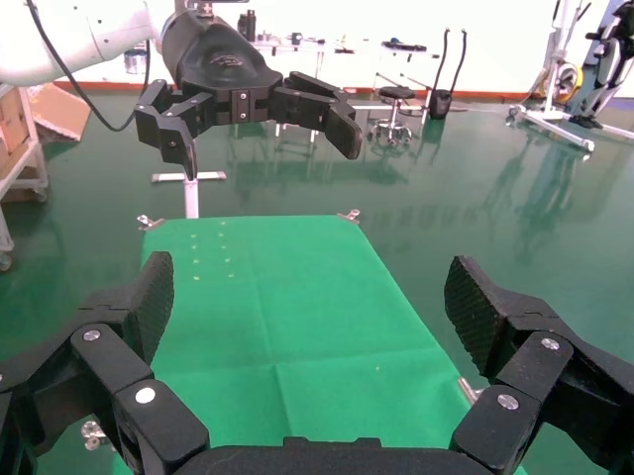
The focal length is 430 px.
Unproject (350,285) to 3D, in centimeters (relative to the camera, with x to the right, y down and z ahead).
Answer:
(7.3, 11.0, 99.5)

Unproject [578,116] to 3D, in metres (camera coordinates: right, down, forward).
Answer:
(2.166, -1.012, 3.756)

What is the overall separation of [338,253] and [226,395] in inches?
19.04

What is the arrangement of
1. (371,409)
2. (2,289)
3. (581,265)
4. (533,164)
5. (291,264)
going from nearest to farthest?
1. (371,409)
2. (291,264)
3. (2,289)
4. (581,265)
5. (533,164)

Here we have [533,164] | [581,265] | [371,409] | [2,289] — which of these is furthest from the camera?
[533,164]

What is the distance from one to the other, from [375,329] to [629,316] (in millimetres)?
1477

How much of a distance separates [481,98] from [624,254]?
8.640 feet

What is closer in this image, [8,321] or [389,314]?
[389,314]

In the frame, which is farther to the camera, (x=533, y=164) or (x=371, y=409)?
(x=533, y=164)

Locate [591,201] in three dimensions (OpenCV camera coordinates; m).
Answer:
(1.593, -0.210, 2.625)

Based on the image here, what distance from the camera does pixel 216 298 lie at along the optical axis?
3.088 feet

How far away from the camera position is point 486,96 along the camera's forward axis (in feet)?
14.375

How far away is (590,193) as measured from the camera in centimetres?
270.6

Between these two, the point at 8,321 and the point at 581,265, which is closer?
the point at 8,321

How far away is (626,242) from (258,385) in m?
2.262

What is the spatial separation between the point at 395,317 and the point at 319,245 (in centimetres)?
29.9

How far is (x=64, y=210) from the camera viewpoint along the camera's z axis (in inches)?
78.10

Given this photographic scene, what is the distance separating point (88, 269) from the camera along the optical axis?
1625 mm

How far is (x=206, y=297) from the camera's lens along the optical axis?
94.0cm

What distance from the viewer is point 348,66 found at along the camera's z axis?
3.759 meters

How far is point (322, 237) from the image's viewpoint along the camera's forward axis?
1158 mm

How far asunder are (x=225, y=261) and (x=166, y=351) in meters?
0.304

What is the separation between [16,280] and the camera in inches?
60.65
